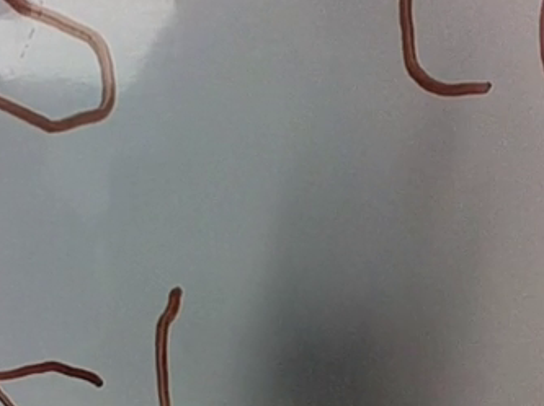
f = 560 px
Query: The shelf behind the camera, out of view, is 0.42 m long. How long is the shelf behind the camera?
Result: The shelf is 0.42 m long.
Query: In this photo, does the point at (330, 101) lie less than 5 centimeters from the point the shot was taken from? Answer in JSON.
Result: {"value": false}
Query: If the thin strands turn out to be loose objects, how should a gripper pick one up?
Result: Pinch it gently across its narrow width and lift slowly.
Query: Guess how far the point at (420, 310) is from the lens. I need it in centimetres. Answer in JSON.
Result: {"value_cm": 12.1}
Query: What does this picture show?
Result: It shows several thin, reddish-brown, worm-like strands, some bent and some nearly straight, against a smooth grey background.
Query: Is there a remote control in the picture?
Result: No, there isn't.
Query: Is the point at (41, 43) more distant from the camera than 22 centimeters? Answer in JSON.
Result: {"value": false}
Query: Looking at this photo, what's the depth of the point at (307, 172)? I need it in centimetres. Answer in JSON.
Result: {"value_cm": 11.0}
